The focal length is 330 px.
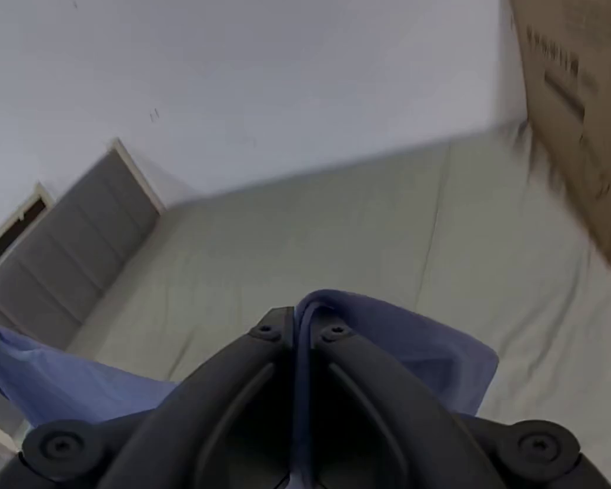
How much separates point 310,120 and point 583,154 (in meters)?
0.81

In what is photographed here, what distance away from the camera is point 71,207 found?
103.0cm

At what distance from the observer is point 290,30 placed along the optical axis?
82.8 centimetres

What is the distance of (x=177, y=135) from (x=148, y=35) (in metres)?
0.40

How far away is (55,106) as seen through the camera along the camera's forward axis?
3.927ft

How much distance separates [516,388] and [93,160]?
1.78m

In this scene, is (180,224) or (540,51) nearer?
(540,51)

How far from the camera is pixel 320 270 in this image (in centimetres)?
79.9

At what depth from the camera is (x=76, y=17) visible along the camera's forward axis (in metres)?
0.87

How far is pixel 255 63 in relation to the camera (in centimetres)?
92.5

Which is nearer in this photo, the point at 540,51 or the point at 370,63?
the point at 540,51

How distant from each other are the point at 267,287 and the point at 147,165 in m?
0.90

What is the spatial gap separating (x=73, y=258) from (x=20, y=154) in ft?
3.83

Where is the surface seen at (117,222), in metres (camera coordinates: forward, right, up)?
(1.219, -0.759, 0.060)

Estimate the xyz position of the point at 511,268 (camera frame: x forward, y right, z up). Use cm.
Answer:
(58.4, 40.3, -6.4)

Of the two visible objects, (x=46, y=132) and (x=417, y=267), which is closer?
(x=417, y=267)

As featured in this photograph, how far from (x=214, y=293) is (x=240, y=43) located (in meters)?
0.75

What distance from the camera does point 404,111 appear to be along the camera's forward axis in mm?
949

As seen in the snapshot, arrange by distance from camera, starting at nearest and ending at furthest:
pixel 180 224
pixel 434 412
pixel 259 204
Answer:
pixel 434 412 → pixel 259 204 → pixel 180 224

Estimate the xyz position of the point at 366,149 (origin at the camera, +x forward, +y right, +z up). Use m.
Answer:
(1.075, 0.205, 0.312)

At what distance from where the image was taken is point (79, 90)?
1.11 metres

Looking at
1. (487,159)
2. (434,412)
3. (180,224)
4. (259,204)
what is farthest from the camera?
(180,224)

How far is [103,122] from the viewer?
1214 millimetres
